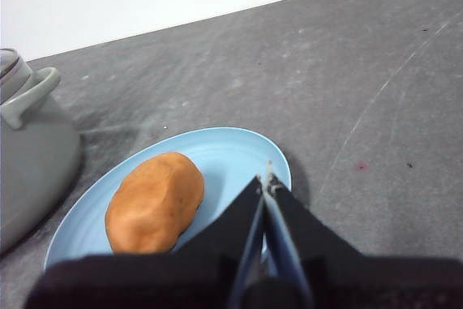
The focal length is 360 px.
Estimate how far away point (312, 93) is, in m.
0.415
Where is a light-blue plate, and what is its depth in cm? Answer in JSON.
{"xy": [229, 155], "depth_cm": 35.4}
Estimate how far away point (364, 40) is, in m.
0.491
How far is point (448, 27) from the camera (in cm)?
45.0
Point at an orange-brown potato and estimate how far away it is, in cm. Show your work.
Location: (152, 208)
Edges: (120, 185), (186, 227)
Size in the image = sqrt((186 - 120)^2 + (227 - 185)^2) = 78 px
Physical size ≈ 5.8 cm
Distance = focal length * physical size / size in the image = 360 * 5.8 / 78 = 26.8 cm
